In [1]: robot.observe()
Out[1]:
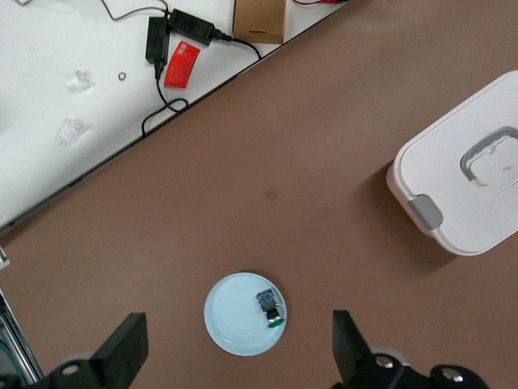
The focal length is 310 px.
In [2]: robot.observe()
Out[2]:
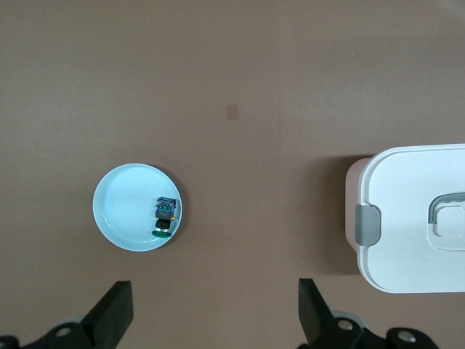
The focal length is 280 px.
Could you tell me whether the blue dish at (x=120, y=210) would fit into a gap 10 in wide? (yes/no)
Yes.
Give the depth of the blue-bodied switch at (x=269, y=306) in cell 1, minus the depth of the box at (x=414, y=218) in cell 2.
9.9 in.
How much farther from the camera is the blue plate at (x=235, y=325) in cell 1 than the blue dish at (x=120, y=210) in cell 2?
4.8 in.
